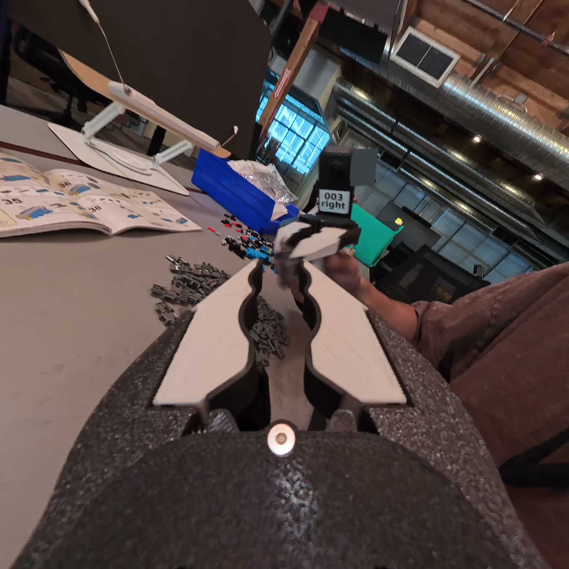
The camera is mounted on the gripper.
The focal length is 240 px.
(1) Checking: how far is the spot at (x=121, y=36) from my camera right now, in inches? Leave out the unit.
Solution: 13.4
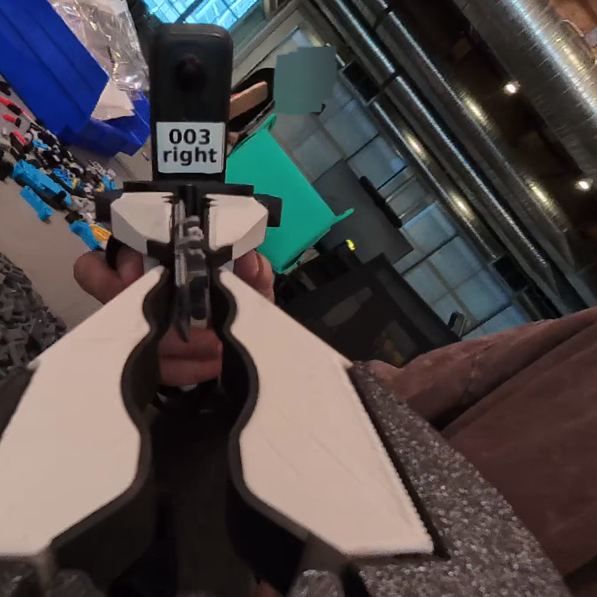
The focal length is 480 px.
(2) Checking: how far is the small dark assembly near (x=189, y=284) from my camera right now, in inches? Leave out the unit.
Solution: 5.3
